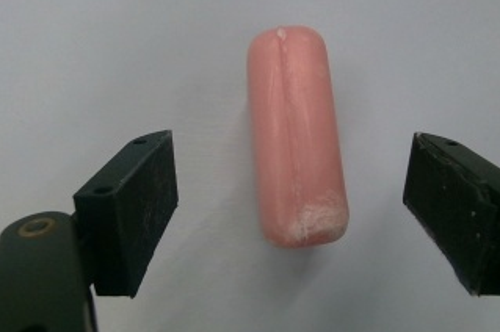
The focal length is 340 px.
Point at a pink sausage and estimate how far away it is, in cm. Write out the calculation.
Location: (297, 133)
Edges: (281, 27), (308, 246)
Apparent size = √((308 - 281)² + (246 - 27)²) = 221 px
Real size ≈ 7.6 cm
Distance from the camera = focal length · real size / apparent size = 340 · 7.6 / 221 = 11.7 cm
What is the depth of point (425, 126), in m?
0.170
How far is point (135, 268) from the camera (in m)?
0.080
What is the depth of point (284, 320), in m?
0.151
